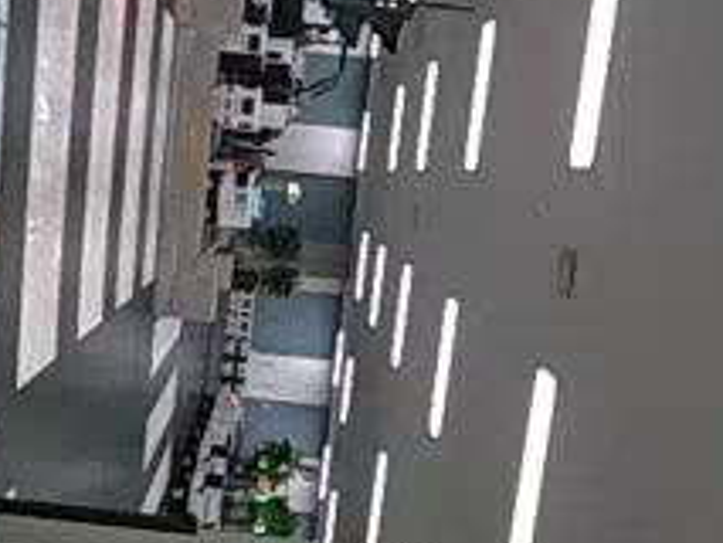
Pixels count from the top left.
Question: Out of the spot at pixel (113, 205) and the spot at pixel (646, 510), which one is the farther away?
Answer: The spot at pixel (113, 205)

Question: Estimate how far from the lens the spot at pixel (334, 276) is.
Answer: Roughly 44.8 ft

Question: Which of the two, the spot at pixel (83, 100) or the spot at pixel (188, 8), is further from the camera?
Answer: The spot at pixel (188, 8)

